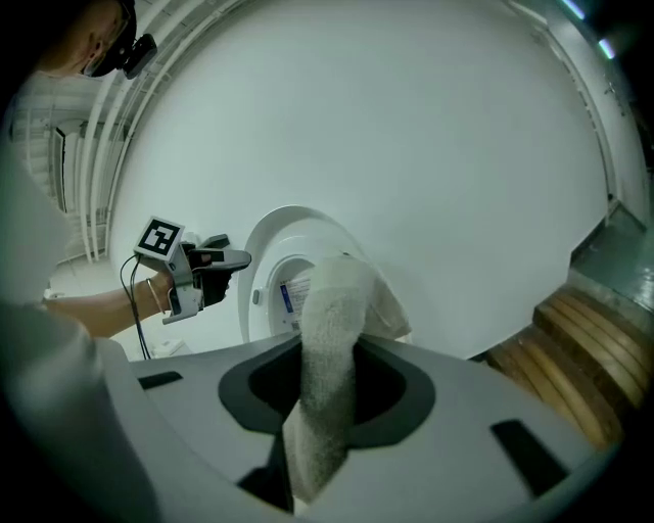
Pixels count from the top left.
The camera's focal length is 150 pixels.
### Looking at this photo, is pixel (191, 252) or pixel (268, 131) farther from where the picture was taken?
pixel (268, 131)

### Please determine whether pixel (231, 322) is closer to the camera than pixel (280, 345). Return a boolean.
false

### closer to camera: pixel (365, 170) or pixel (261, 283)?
pixel (261, 283)

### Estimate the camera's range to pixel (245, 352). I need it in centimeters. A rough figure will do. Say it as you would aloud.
seven centimetres

